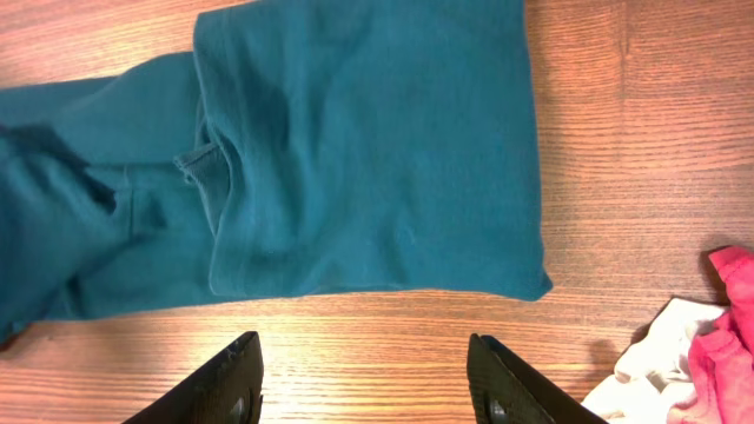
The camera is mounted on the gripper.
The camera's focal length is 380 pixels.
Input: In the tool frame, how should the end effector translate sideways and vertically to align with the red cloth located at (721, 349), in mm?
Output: The gripper should go 198 mm right and 91 mm down.
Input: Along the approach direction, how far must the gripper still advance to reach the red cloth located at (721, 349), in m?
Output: 0.094 m more.
